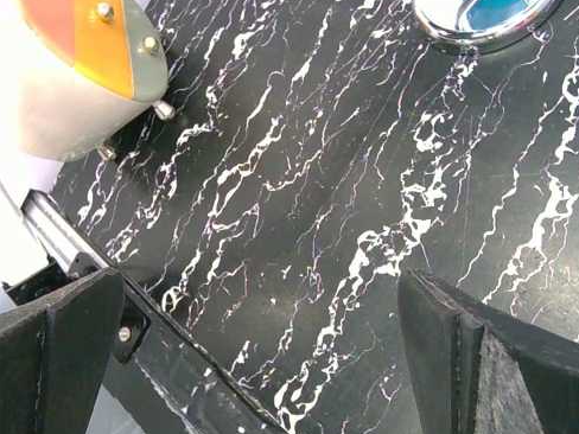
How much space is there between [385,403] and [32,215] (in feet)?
2.276

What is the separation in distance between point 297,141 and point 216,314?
0.222 m

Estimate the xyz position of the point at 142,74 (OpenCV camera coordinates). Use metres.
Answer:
(-0.193, -0.188, 0.613)

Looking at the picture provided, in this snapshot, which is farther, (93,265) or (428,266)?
(93,265)

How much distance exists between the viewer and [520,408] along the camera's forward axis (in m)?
0.077

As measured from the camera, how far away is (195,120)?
0.650 m

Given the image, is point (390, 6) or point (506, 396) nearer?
point (506, 396)

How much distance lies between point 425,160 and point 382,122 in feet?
0.218

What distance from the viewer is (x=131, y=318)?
0.607 meters

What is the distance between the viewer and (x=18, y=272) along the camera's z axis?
1.654 ft

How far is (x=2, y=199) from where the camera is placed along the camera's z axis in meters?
0.468

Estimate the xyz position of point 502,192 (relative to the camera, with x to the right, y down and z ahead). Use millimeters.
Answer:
(188, -21, 412)

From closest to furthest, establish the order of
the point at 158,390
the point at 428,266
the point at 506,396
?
the point at 506,396 < the point at 428,266 < the point at 158,390

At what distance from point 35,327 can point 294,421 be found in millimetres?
411

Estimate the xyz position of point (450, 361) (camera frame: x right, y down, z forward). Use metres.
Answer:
(0.037, 0.033, 0.106)

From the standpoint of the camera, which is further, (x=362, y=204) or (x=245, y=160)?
(x=245, y=160)

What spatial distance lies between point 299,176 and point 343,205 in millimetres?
69

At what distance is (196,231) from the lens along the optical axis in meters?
0.594

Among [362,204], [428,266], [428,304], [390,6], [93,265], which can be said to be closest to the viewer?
[428,304]

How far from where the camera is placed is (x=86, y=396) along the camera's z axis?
117 mm

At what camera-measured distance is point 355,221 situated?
48.0 cm

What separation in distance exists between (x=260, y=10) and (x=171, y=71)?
0.167 m

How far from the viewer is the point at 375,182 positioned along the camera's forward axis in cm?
47.9
